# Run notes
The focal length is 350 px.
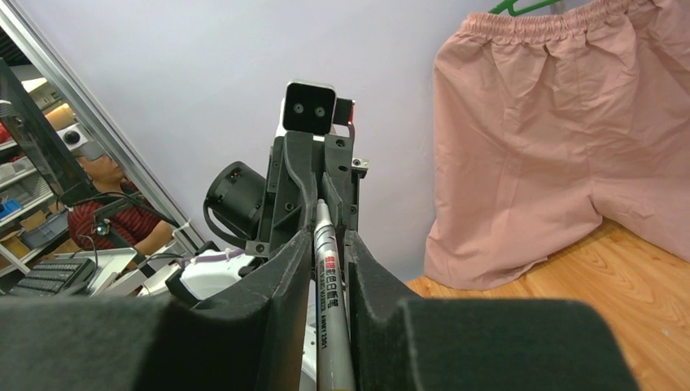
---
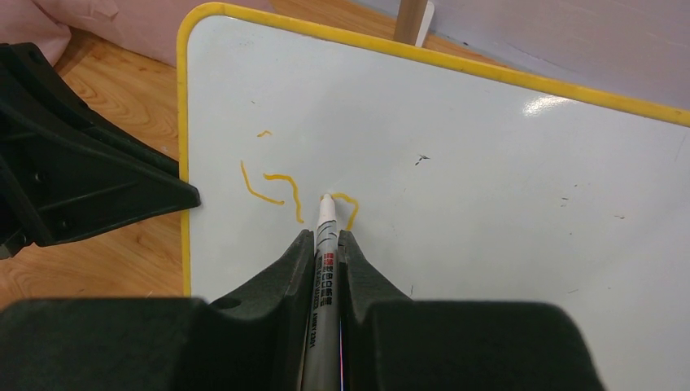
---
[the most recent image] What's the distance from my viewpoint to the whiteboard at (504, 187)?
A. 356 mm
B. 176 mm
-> B
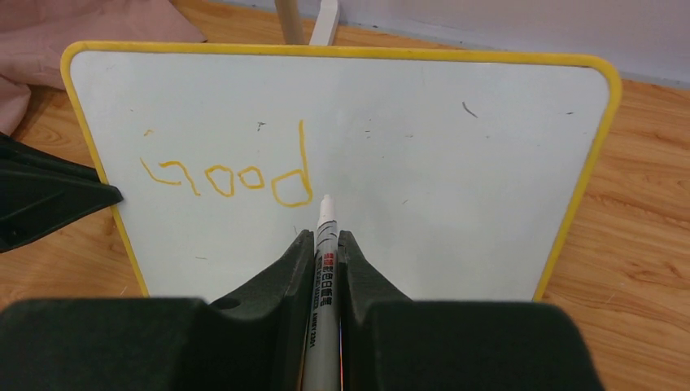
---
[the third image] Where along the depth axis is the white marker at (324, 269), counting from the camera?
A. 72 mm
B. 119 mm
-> B
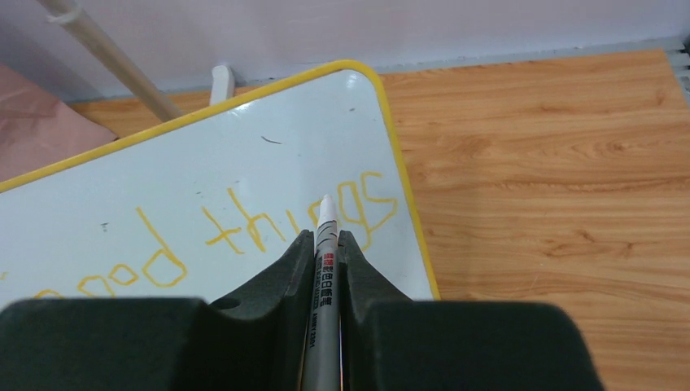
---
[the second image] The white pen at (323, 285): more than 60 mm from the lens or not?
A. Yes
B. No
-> A
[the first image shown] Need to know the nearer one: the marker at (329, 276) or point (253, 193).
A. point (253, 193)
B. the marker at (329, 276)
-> B
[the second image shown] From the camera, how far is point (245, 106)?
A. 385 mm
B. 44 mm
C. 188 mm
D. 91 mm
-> C
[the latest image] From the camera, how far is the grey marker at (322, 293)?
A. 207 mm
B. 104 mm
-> B
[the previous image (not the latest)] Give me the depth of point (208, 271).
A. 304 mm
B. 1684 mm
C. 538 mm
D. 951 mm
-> A
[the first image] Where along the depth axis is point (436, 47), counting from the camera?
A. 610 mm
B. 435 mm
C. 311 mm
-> A
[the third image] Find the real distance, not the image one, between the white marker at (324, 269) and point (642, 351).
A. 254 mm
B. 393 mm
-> B
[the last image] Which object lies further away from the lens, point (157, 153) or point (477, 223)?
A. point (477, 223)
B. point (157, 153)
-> A
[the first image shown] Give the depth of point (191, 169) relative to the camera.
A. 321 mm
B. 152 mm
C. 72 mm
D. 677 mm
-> D
